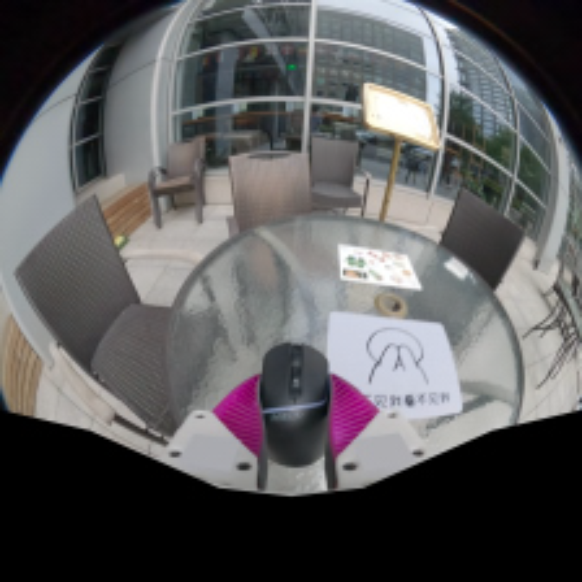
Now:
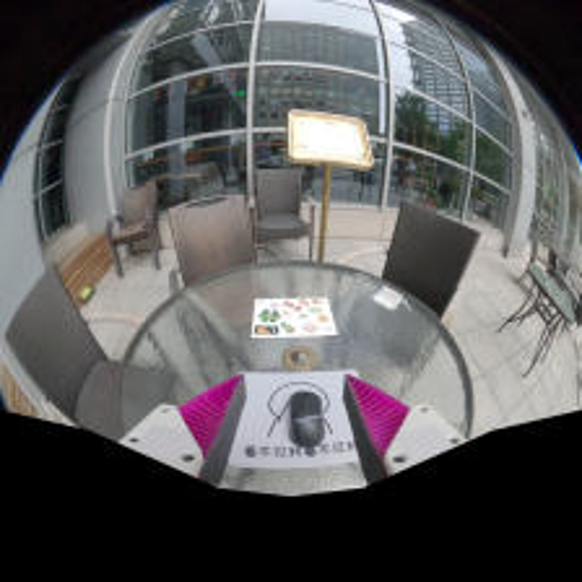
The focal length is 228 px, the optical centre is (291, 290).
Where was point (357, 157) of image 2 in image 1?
[425, 137]
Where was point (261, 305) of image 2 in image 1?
[345, 250]
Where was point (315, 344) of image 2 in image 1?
[403, 295]
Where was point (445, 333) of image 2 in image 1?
[504, 313]
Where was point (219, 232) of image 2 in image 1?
[280, 187]
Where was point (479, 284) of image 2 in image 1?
[511, 288]
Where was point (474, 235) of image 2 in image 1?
[520, 233]
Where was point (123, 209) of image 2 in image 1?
[167, 162]
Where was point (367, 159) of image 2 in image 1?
[435, 141]
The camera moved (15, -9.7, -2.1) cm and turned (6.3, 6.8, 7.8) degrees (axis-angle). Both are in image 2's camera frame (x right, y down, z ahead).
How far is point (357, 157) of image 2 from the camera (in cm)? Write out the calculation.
Same point in image 1: (425, 137)
Lens distortion: too large to triangulate
Depth by eye ≈ 96.0 cm
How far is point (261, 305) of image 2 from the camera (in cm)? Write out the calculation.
Same point in image 1: (345, 250)
Lens distortion: small
Corrected for the turn = (345, 250) rotated by (-6.3, -6.8, -7.8) degrees = (313, 271)
Parallax in x = 313 - 261 = 52 px
Pixels from centre = 313 - 291 = 22 px
Depth = (focal length × move right - pixels from centre × move ahead) / parallax = (228 × 15 - 22 × (-2.1)) / 52 = (3420 - (-46.2)) / 52 = 3466.2 / 52 = 66.7 cm
